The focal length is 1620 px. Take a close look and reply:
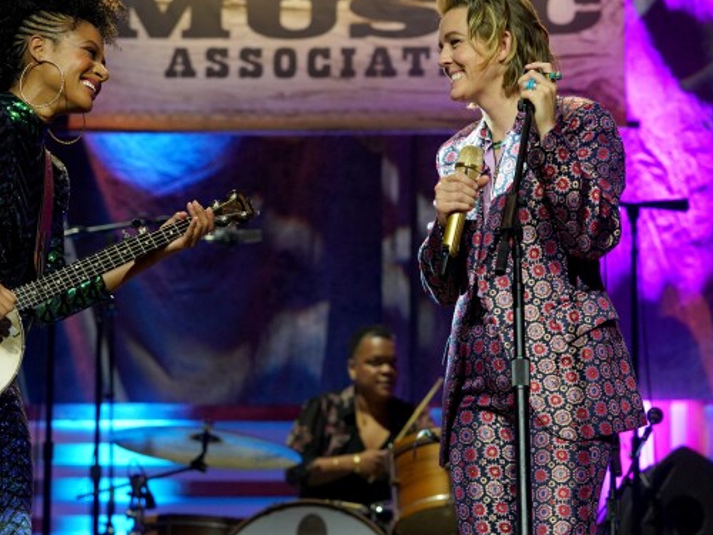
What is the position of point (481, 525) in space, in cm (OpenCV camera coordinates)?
(30, 61, 388)

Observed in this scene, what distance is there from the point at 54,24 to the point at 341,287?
400 cm

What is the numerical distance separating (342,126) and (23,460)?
402cm

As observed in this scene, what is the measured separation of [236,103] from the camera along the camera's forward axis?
805 cm

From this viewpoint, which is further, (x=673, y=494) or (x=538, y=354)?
(x=673, y=494)

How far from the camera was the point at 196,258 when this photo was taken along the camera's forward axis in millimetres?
8439

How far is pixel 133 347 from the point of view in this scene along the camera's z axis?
27.3 feet

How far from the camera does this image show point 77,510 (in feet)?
28.3

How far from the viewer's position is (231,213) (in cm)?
500

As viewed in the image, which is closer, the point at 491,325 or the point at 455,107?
the point at 491,325

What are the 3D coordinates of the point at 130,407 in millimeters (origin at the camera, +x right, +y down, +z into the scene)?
(-1166, 721, 8358)

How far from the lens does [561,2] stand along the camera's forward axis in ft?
26.4

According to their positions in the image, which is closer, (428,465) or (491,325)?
(491,325)

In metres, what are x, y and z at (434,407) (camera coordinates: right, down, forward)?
(0.40, 0.73, 8.51)

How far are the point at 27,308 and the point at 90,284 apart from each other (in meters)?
0.20

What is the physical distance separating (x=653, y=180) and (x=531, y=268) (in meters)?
4.53

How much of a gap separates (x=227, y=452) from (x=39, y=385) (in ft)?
3.87

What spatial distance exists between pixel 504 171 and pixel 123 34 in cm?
443

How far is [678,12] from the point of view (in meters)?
8.38

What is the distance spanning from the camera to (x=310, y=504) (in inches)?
306

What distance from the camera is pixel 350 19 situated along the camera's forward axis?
8117mm
